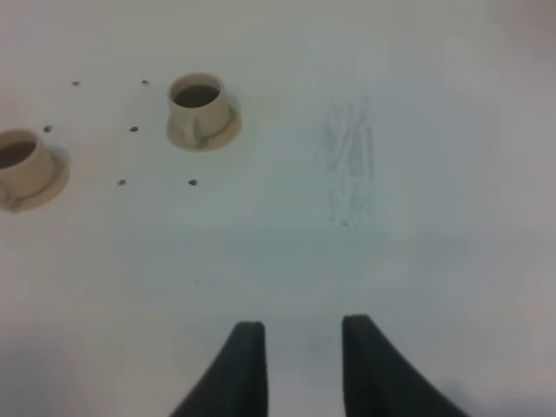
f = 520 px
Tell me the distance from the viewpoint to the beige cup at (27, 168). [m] Around 0.435 meters
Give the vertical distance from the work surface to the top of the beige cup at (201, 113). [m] Around 0.042 meters
